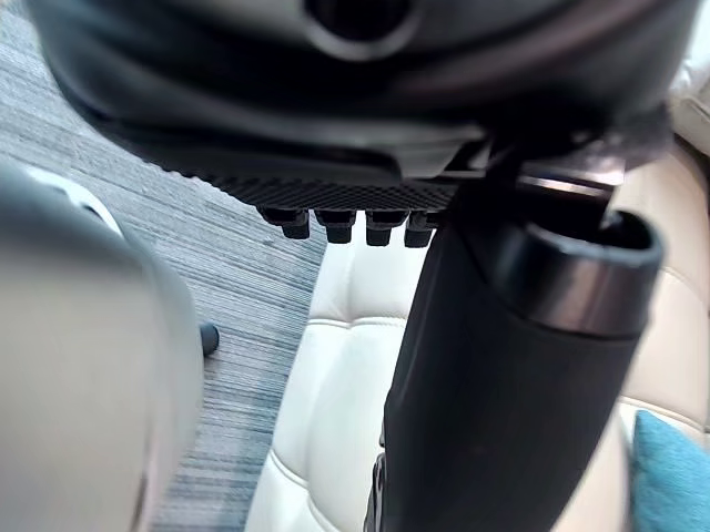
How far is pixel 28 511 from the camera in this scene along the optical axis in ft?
0.468

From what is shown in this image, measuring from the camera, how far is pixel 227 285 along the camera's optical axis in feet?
1.839

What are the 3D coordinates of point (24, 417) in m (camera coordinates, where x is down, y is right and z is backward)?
(0.061, -0.156, -0.146)

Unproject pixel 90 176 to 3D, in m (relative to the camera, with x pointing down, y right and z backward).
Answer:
(-0.159, -0.415, -0.491)

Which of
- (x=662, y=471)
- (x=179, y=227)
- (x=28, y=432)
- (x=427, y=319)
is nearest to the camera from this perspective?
(x=427, y=319)

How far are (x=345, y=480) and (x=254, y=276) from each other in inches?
14.98

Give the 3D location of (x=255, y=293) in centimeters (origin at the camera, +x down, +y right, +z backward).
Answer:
(1.8, -19.8, -58.0)

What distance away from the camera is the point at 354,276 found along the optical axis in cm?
43.1

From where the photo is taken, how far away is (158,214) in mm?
525

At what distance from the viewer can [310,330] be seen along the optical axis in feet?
1.640

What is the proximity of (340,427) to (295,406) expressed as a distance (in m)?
0.132

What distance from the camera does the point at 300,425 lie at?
16.77 inches

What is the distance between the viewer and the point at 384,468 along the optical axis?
0.247 feet

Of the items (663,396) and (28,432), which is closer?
(28,432)

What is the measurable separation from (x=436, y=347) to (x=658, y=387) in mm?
468

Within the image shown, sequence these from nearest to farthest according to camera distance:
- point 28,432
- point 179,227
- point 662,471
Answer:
point 28,432, point 662,471, point 179,227

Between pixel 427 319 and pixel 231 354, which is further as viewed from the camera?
pixel 231 354

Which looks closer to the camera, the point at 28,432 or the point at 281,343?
the point at 28,432

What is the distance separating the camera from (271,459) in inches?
18.05

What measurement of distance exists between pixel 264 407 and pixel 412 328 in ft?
1.874

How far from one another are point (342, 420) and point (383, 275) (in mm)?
162

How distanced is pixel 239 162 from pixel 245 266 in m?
0.554

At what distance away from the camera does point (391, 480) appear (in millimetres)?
71
